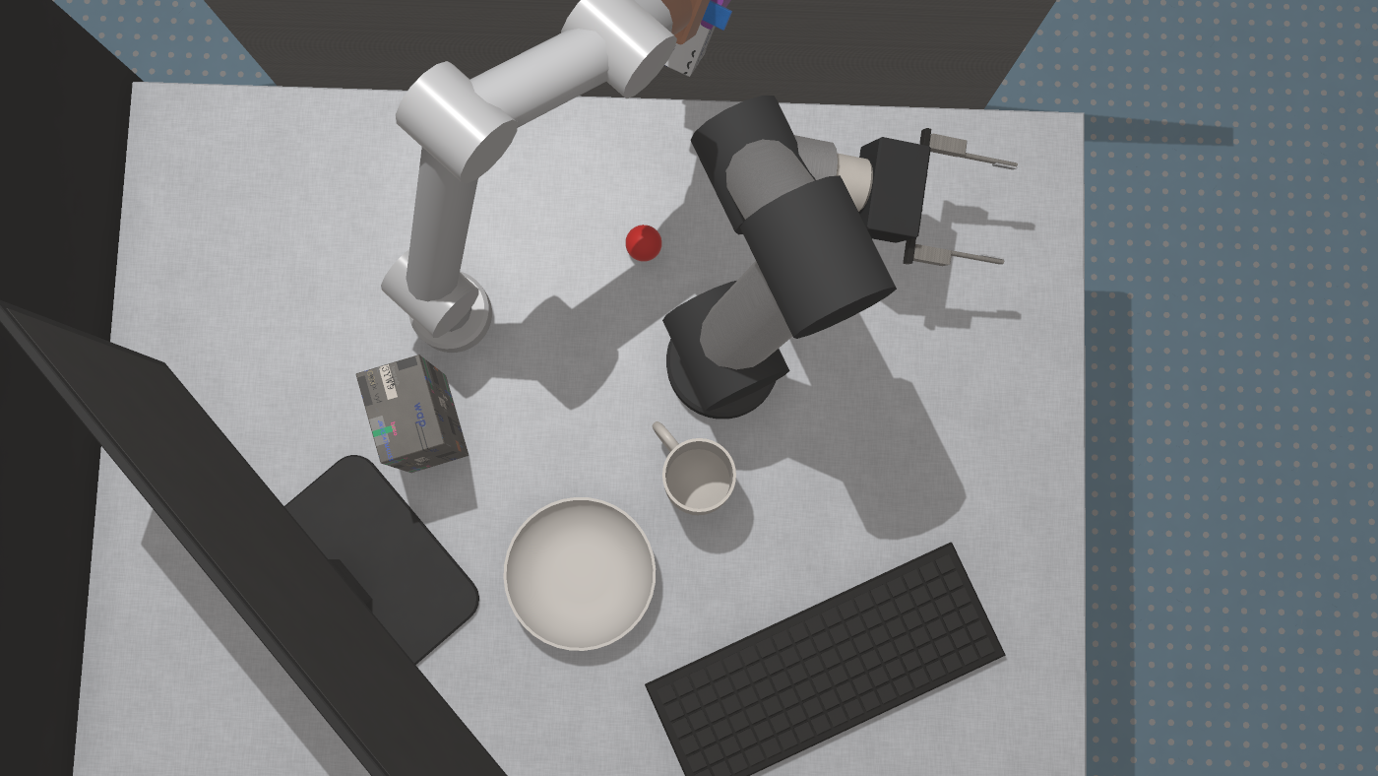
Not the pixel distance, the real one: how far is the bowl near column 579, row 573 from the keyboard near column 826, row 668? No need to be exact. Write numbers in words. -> Twenty-eight centimetres.
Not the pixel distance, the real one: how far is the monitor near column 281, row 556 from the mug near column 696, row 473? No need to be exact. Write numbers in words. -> Forty-six centimetres.
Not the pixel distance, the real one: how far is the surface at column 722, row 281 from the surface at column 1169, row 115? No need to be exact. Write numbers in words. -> One hundred two centimetres.
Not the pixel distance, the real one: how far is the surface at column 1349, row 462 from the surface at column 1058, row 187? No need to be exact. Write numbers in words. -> Eighty-nine centimetres.
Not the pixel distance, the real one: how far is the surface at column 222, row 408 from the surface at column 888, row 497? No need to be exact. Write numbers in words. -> Seventy-two centimetres.
